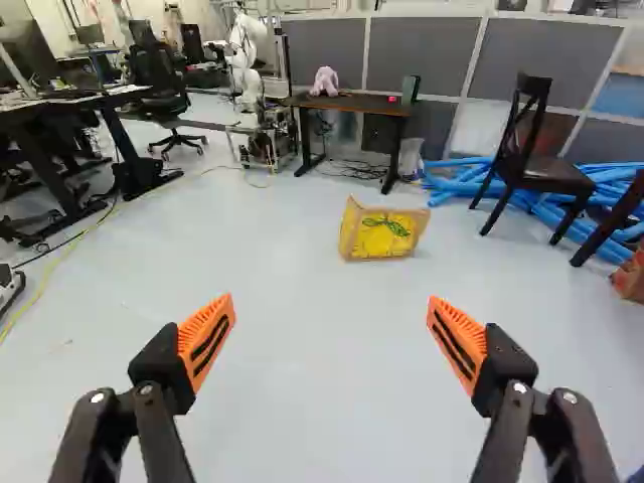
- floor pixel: column 252, row 242
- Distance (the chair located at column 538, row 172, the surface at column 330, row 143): 1.86 m
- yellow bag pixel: column 381, row 232
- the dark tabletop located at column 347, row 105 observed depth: 1.77 m
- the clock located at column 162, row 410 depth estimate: not in frame
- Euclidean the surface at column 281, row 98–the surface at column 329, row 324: 2.10 m
